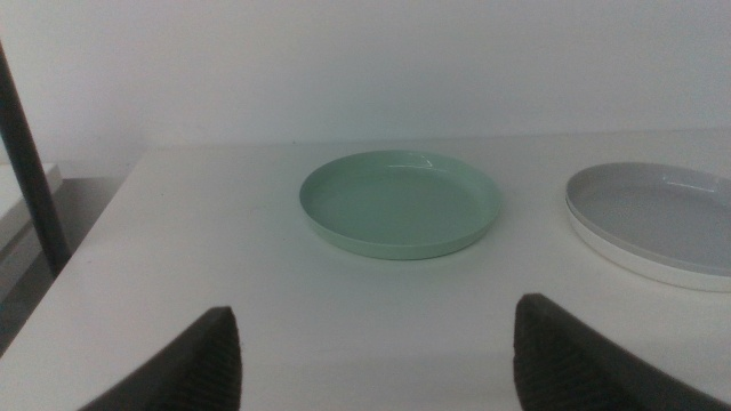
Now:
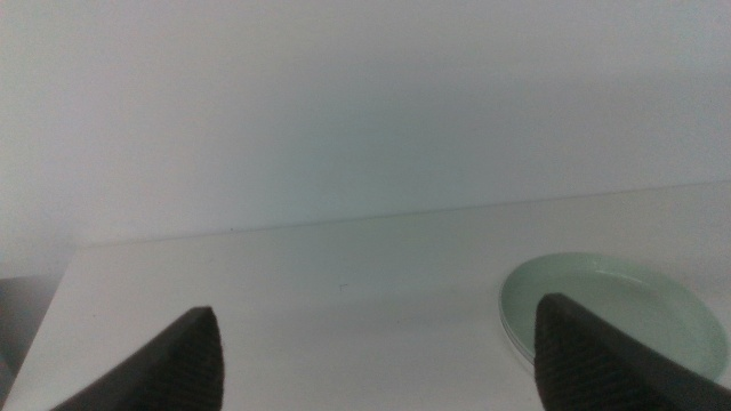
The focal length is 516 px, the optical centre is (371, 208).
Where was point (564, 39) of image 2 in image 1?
out of view
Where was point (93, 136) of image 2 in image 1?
[169, 34]
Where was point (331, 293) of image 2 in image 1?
[387, 189]
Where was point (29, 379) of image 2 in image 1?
[95, 232]
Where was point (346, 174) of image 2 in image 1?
[405, 90]
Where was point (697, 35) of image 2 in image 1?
out of view
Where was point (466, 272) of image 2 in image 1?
[525, 180]
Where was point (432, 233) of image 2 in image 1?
[489, 153]
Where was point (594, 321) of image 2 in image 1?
on the gripper
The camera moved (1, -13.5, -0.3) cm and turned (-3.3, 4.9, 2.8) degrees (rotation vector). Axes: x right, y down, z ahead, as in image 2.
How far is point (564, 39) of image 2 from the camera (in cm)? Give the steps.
Match in image 1: out of view, so can't triangulate
Estimated depth ≈ 56.6 cm
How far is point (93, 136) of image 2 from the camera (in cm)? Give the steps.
Match in image 1: (169, 34)
Lens distortion: small
With the camera's turn undone = (169, 34) rotated by (3.3, -4.9, -2.8) degrees = (101, 4)
Shift in y = 4 - 136 = -132 px
Pixels from centre = 4 - 208 = -204 px
Depth = (focal length * move down - pixels from centre * move ahead) / shift = (516 * (-13.5) - (-204) * (-0.3)) / (-132) = (-6966 - 61.2) / (-132) = -7027.2 / (-132) = 53.2 cm
